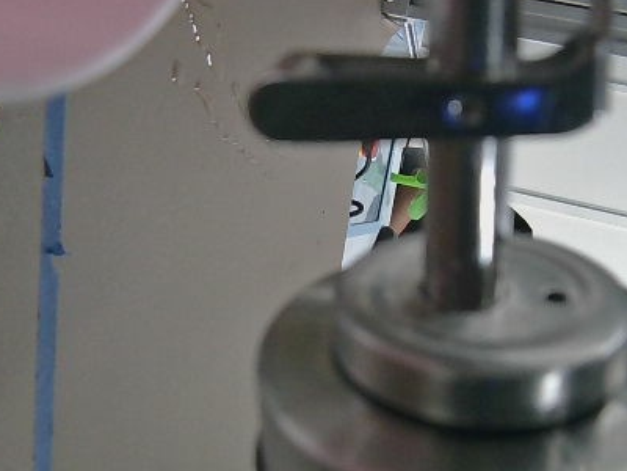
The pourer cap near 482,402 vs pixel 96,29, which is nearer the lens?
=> pixel 96,29
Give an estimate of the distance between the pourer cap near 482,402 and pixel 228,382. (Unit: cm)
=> 37.0 cm
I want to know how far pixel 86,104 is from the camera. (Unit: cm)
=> 27.1 cm
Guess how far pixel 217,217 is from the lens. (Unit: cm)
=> 39.7 cm
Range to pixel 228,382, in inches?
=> 18.6 in
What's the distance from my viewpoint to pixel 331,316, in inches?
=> 6.3 in
